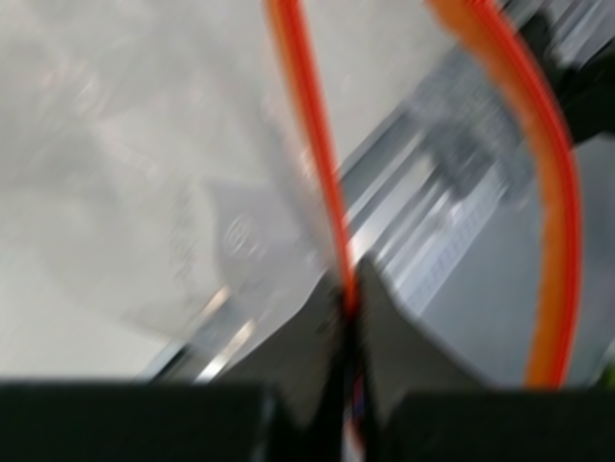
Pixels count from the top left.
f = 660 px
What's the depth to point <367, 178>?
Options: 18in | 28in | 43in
18in
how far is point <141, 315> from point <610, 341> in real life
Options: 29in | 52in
29in
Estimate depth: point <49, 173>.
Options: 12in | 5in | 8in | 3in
12in
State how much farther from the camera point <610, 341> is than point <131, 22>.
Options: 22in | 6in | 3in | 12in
22in
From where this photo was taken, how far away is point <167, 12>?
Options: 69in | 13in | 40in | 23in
13in
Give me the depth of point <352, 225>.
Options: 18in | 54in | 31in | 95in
18in
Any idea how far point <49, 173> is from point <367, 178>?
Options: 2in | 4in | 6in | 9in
9in
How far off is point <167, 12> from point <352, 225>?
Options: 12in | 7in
7in
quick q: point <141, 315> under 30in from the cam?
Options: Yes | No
Yes
